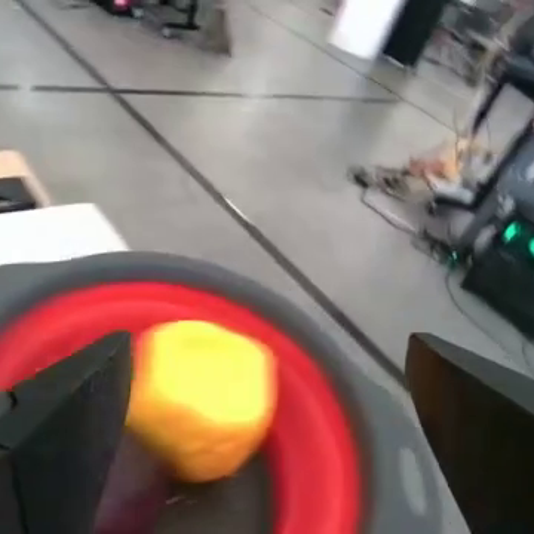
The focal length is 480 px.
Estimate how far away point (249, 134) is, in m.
3.201
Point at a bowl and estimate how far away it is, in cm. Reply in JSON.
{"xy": [328, 401], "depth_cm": 24.9}
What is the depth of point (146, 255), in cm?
27.1
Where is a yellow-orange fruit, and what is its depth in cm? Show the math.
Position in the image: (200, 381)
Edges: (191, 483), (213, 324)
Apparent size = sqrt((213 - 191)**2 + (483 - 324)**2) = 161 px
True size ~ 7.4 cm
Distance from the camera = focal length * true size / apparent size = 480 * 7.4 / 161 = 22.1 cm
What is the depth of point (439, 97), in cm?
499.1
